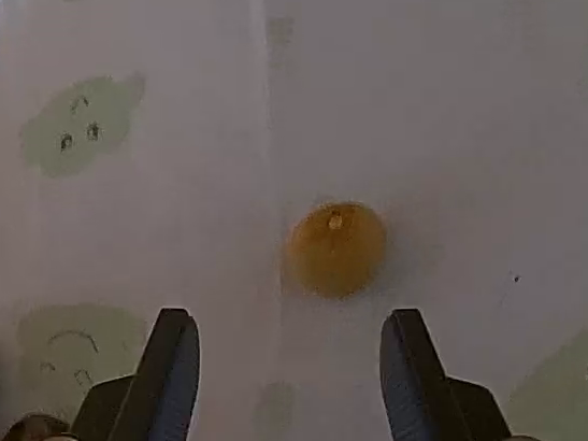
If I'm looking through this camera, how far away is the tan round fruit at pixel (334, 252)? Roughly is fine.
around 18 cm
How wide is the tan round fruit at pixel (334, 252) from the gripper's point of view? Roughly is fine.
around 3 cm
